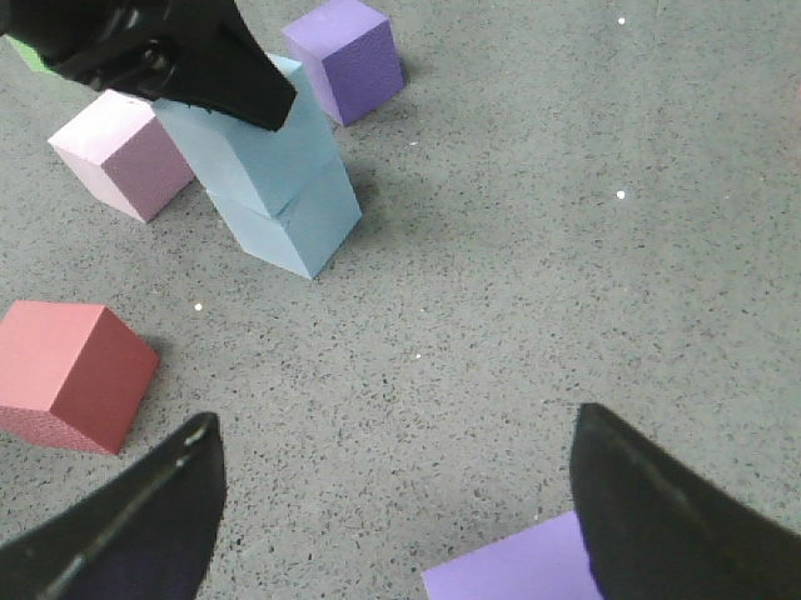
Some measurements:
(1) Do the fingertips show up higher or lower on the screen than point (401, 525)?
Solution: In the camera image, the fingertips appear higher than point (401, 525).
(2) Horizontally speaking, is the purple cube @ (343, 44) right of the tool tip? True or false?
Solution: false
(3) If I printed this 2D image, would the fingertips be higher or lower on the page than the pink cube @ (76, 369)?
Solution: In the 2D image, the fingertips appear lower than the pink cube @ (76, 369).
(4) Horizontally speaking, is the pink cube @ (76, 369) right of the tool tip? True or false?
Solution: false
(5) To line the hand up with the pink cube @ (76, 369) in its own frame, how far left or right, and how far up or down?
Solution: The gripper should go 6.5in left and 3.1in down.
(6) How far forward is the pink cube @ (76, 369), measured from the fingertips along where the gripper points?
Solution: Around 7.1in forward.
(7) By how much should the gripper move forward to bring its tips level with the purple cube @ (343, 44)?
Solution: 14.3in along the approach axis.
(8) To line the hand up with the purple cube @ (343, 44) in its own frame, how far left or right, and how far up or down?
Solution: You'd move 1.7in left and 3.0in up.
